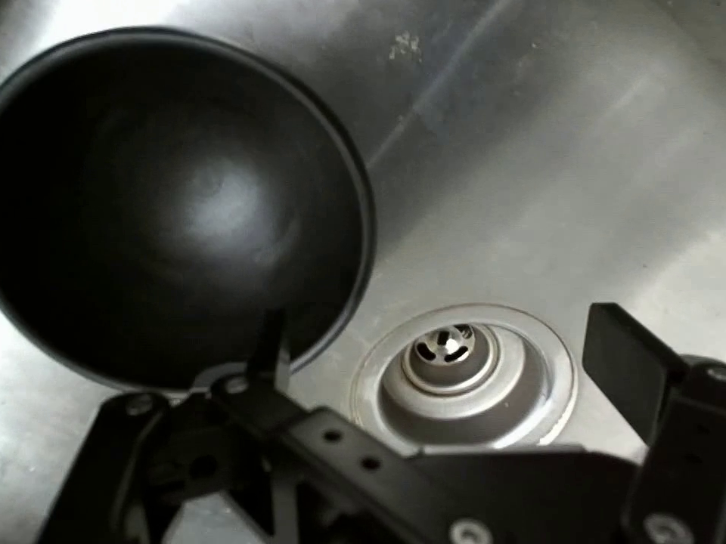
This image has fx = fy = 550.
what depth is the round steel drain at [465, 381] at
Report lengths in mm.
approx. 326 mm
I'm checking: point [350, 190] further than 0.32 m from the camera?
no
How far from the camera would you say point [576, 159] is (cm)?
approx. 23.0 cm
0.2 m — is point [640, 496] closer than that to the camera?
yes
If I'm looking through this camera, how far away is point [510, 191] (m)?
approx. 0.235 m
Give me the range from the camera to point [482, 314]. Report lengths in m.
approx. 0.268 m
